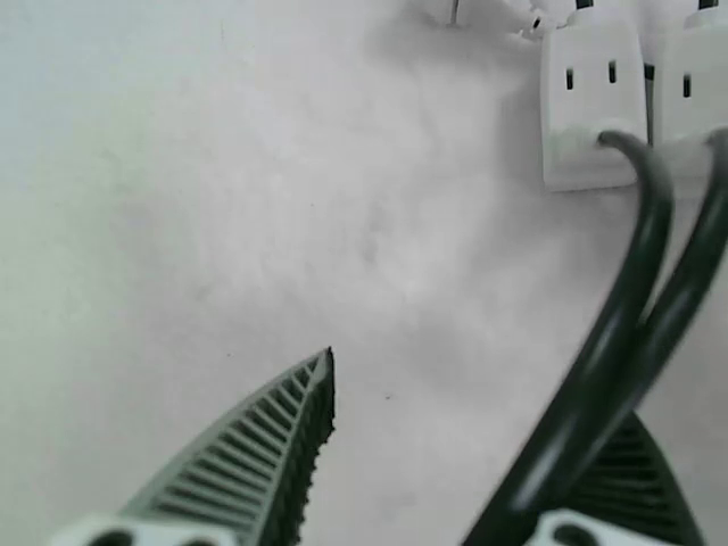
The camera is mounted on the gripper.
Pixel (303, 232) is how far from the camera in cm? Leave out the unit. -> 19.0
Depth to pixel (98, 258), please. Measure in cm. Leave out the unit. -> 20.6
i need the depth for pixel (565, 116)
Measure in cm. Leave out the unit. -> 15.8
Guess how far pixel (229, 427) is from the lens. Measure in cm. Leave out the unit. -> 9.7
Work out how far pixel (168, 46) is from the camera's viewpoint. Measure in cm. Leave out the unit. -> 21.7
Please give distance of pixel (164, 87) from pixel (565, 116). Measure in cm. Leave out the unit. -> 15.7
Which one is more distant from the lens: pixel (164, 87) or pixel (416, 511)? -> pixel (164, 87)
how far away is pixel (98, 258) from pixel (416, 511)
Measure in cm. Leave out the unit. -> 15.3
